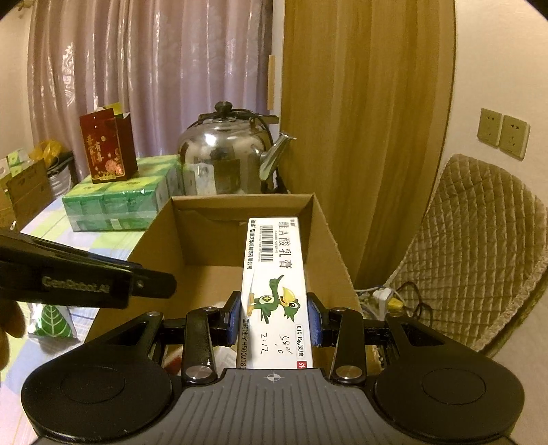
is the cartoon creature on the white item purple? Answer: no, it's green
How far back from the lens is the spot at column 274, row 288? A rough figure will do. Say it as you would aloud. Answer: Fourteen centimetres
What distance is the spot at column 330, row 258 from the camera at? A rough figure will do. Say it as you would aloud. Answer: Twenty-seven centimetres
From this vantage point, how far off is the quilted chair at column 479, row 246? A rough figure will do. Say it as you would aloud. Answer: Forty-three centimetres
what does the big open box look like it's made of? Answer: it looks like it's made of brown cardboard.
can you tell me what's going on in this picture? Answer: a black gripper is by a white item with a cartoon creature on it, in front of an open brown box, with a kettle, a curtain and a textured beige chair behind.
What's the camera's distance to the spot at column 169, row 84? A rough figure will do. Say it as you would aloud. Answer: One hundred twenty centimetres
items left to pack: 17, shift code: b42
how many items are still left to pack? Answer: there are 17 items left to pack.
